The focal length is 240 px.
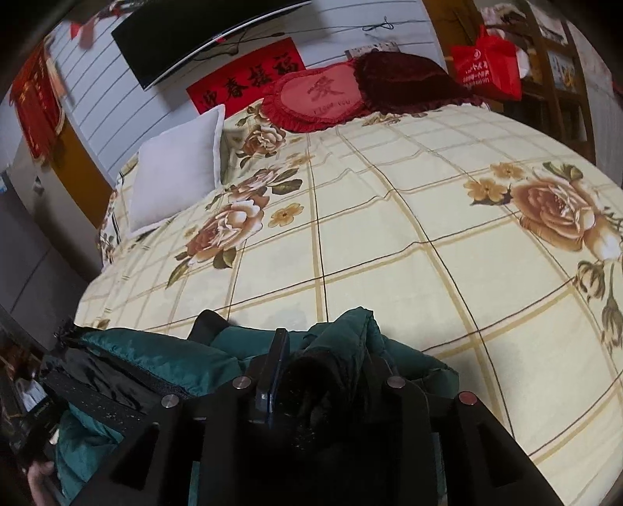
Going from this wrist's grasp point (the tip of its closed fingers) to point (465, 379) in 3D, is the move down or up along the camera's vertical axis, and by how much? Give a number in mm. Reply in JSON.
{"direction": "down", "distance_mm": 27}

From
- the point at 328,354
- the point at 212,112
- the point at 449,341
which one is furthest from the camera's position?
the point at 212,112

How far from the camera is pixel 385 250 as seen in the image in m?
0.212

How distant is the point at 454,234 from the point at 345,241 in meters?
0.110

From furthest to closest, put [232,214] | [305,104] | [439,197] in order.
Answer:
[305,104] → [232,214] → [439,197]

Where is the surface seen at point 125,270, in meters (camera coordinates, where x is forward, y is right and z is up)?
(0.494, -0.493, 0.016)

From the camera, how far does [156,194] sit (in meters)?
0.609

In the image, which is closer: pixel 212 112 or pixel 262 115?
pixel 212 112

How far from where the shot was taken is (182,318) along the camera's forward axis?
0.893 feet

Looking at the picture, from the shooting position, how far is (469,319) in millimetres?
140

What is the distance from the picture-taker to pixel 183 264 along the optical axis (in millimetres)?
371

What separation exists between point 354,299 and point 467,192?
7.22 inches

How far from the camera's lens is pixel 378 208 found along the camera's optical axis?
0.256m

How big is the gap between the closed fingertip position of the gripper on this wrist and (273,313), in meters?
0.097

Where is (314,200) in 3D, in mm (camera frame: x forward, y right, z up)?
(326, 1, 106)

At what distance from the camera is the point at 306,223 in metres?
0.294

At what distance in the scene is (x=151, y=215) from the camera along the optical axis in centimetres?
63.0

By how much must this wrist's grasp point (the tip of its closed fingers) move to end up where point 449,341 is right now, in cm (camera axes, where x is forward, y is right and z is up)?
(0.8, 9.0, -0.7)

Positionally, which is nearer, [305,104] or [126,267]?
[126,267]

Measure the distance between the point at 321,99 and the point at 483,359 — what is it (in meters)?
0.900

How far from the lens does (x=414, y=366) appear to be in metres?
0.124

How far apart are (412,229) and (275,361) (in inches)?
7.31

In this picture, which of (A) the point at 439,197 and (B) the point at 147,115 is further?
(B) the point at 147,115

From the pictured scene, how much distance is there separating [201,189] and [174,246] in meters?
0.258

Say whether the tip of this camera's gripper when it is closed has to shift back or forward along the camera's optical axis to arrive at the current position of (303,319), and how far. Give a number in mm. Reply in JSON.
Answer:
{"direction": "forward", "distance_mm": 72}

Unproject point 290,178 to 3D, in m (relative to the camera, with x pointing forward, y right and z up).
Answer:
(0.420, -0.042, 0.181)

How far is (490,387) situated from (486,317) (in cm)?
5.0
